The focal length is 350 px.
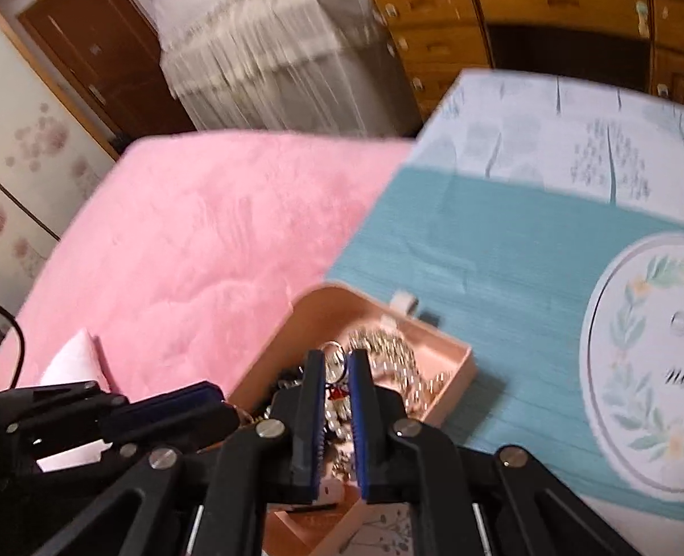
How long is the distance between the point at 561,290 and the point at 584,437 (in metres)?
0.109

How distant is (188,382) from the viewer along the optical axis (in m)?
0.498

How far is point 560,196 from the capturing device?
0.259 m

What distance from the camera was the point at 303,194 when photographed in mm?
617

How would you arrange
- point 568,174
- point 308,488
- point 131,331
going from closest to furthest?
point 308,488 < point 568,174 < point 131,331

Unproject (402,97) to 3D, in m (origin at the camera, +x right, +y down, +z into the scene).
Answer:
(0.234, -0.691, 1.198)

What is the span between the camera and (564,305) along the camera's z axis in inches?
8.44

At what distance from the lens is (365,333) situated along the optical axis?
0.864 feet

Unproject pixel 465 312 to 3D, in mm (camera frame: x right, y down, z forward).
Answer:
(92, 26, 248)

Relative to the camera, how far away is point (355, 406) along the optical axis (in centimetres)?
9.1

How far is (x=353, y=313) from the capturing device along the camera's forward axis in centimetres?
27.4

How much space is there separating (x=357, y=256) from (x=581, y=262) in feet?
0.649

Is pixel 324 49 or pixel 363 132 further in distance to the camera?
pixel 363 132

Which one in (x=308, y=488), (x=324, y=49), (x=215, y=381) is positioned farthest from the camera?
(x=324, y=49)

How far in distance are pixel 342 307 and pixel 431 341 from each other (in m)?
0.080

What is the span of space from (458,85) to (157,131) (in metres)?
3.032

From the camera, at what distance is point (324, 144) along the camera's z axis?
0.691 metres

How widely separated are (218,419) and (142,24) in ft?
11.237

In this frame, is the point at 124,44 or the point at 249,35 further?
the point at 124,44

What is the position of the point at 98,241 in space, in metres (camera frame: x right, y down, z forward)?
(-0.872, -0.125, 1.022)

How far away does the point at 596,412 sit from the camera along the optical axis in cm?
16.7

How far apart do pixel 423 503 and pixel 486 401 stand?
0.575 ft
